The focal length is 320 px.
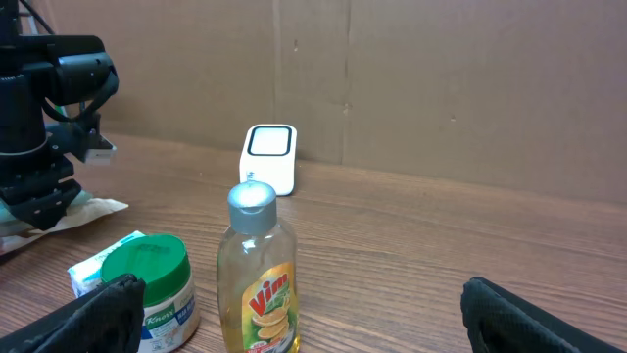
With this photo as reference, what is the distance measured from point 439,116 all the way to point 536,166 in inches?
7.17

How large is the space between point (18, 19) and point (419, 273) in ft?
1.560

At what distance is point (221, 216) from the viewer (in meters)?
0.476

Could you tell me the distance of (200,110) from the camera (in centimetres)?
73.6

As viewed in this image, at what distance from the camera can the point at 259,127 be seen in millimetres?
579

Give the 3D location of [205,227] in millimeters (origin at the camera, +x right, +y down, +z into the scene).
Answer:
(-149, 74, 449)

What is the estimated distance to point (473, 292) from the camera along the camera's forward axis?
8.9 cm

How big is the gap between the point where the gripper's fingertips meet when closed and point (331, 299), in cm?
25.8

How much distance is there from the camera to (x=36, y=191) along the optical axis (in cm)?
34.0

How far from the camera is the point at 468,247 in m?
0.414

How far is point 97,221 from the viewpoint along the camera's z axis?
0.461m

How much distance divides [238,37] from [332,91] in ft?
0.718

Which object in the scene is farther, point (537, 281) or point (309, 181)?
point (309, 181)

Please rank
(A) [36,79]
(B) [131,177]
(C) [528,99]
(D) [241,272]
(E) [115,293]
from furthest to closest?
(B) [131,177]
(C) [528,99]
(A) [36,79]
(D) [241,272]
(E) [115,293]

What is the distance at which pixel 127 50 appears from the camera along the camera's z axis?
2.456 feet

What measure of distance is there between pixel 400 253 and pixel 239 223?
257mm

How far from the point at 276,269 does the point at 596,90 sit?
1.792 ft

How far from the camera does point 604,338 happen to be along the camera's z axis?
29.3cm

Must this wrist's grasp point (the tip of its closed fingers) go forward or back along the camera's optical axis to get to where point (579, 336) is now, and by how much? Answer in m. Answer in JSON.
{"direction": "back", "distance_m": 0.034}

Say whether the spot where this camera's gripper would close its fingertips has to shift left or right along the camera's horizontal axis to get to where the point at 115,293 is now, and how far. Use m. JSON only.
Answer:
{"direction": "left", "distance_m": 0.050}

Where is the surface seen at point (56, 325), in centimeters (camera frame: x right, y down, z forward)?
(-5.2, 3.1, 6.4)

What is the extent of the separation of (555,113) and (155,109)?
32.69 inches

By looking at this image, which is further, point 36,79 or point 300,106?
point 300,106

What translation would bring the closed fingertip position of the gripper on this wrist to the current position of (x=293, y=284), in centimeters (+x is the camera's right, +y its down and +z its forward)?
(-1.3, 4.9, 14.7)

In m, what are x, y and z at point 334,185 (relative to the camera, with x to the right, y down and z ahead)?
(0.043, 0.019, 0.571)

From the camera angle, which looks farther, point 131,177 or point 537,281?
point 131,177

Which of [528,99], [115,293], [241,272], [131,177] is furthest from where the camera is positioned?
[131,177]
